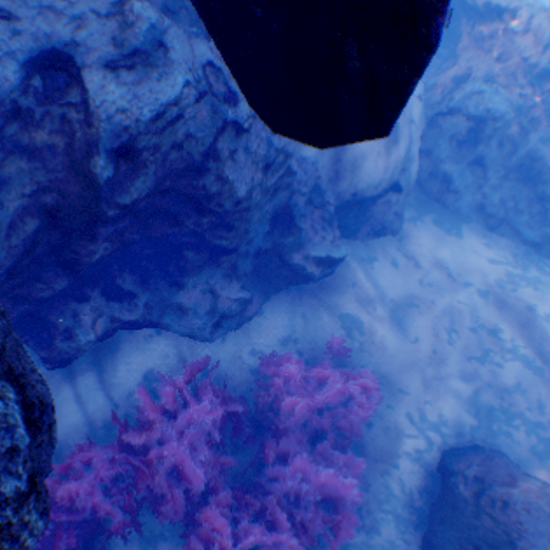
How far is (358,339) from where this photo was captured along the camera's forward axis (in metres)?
8.80

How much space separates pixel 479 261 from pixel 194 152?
6579mm

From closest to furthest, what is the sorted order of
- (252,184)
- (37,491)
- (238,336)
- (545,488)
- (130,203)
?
(37,491)
(130,203)
(252,184)
(545,488)
(238,336)

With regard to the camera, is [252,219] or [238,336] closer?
[252,219]

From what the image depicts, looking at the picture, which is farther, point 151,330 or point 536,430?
point 536,430

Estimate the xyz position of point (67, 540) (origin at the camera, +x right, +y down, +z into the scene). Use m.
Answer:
(-2.12, 2.72, 5.27)

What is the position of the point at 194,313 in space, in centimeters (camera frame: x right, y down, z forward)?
(-113, 55, 761)

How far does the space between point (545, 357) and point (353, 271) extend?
11.3 feet

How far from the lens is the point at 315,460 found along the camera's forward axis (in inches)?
277

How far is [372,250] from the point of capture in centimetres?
973

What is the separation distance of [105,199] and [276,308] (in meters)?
4.00

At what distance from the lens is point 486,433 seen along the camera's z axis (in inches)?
340

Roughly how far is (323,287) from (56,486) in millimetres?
5024

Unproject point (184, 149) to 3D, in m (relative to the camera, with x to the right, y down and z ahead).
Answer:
(-0.88, -1.16, 5.32)

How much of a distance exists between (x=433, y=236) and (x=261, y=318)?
12.7 feet

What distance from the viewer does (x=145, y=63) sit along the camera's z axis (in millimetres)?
4931

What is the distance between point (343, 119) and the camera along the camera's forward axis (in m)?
2.61

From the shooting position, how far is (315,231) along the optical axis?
8160 mm

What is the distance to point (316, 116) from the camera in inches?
107

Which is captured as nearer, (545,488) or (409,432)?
(545,488)

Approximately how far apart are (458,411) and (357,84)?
7318 mm

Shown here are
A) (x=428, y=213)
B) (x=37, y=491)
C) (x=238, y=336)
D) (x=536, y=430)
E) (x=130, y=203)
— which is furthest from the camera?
(x=428, y=213)

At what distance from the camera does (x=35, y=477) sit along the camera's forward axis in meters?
2.01
